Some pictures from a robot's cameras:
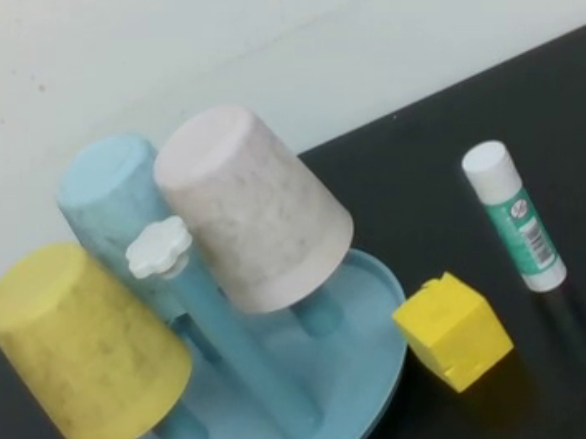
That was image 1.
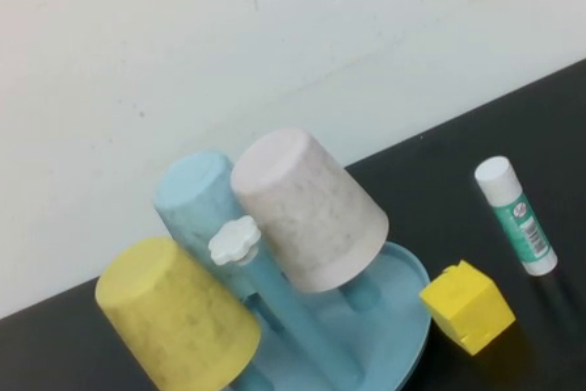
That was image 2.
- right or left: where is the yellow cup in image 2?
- left
